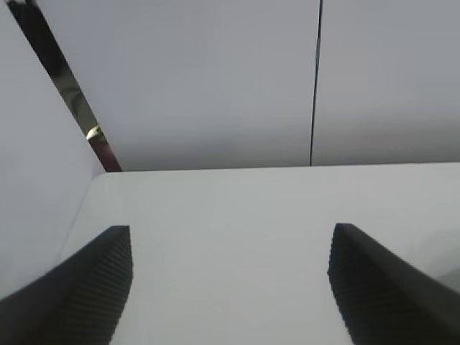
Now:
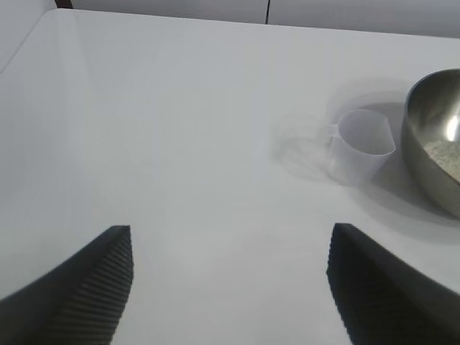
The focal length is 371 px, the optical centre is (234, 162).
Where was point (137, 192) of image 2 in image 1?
out of view
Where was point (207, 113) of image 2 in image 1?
[270, 314]
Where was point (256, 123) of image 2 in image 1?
[326, 323]
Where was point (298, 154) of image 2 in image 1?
out of view
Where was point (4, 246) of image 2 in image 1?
out of view
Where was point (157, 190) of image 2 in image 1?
out of view
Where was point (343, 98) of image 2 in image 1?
hidden
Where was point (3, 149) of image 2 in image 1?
out of view
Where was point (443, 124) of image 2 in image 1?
out of view
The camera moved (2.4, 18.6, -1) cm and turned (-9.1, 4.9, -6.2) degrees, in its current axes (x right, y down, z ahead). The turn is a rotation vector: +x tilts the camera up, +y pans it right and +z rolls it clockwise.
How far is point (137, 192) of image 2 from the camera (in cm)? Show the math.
Match in image 1: out of view, so can't triangulate
Estimated depth ≈ 44.1 cm
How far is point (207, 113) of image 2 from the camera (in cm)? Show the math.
Match in image 1: (270, 314)
Lens distortion: small
Corrected for the turn = (270, 314) rotated by (9.1, -4.9, 6.2) degrees = (225, 250)
Parallax in y = 250 − 113 = 137 px
Pixels from centre = 250 − 162 = 88 px
Depth = (focal length × move down − pixels from centre × move ahead) / parallax = (371 × 18.6 − 88 × (-1)) / 137 = (6900.6 − (-88)) / 137 = 6988.6 / 137 = 51.0 cm
